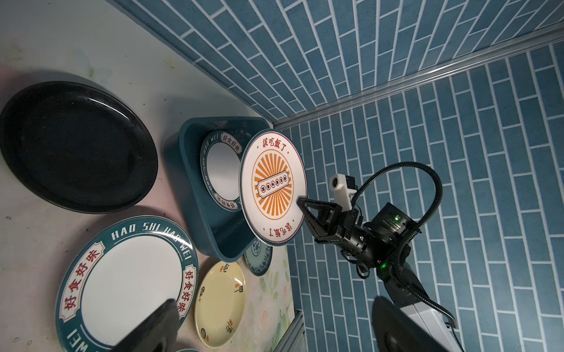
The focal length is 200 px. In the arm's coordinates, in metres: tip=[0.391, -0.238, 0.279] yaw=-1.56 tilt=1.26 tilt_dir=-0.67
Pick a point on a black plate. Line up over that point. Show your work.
Black plate: at (77, 144)
Where the gripper would land: (42, 291)
Gap right in the image ≈ -0.019 m (measured parallel to the ground, though from here the point appears right of the landing spot)
Gap up in the image ≈ 0.151 m
Image right, in the arm's axes = (cos(yaw), sin(yaw)) = (cos(-1.56), sin(-1.56)) = (0.011, -1.000)
Image up, in the arm's axes = (-sin(yaw), cos(yaw)) = (1.000, 0.011)
Move = gap right · image right + gap up · image up = -0.019 · (0.011, -1.000) + 0.151 · (1.000, 0.011) = (0.151, 0.021) m
Goal = tip + move = (0.391, -0.238) + (0.151, 0.021) = (0.542, -0.217) m
Length of the move = √(0.151² + 0.021²) = 0.152 m
Lined up before the move (within 0.02 m)? 0.152 ≥ 0.02, so no
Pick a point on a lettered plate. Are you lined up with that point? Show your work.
Lettered plate: at (222, 150)
Where the gripper would land: (42, 291)
Gap right in the image ≈ 0.203 m
Gap up in the image ≈ 0.261 m
Image right, in the arm's axes = (cos(yaw), sin(yaw)) = (cos(-1.56), sin(-1.56)) = (0.011, -1.000)
Image up, in the arm's axes = (-sin(yaw), cos(yaw)) = (1.000, 0.011)
Move = gap right · image right + gap up · image up = 0.203 · (0.011, -1.000) + 0.261 · (1.000, 0.011) = (0.263, -0.200) m
Goal = tip + move = (0.391, -0.238) + (0.263, -0.200) = (0.654, -0.438) m
Length of the move = √(0.263² + (-0.200)²) = 0.330 m
Lined up (within 0.02 m)? 0.330 ≥ 0.02, so no
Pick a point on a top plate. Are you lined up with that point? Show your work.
Top plate: at (273, 172)
Where the gripper would land: (42, 291)
Gap right in the image ≈ 0.171 m
Gap up in the image ≈ 0.161 m
Image right, in the arm's axes = (cos(yaw), sin(yaw)) = (cos(-1.56), sin(-1.56)) = (0.011, -1.000)
Image up, in the arm's axes = (-sin(yaw), cos(yaw)) = (1.000, 0.011)
Move = gap right · image right + gap up · image up = 0.171 · (0.011, -1.000) + 0.161 · (1.000, 0.011) = (0.163, -0.169) m
Goal = tip + move = (0.391, -0.238) + (0.163, -0.169) = (0.554, -0.407) m
Length of the move = √(0.163² + (-0.169)²) = 0.235 m
Lined up (within 0.02 m)? 0.235 ≥ 0.02, so no
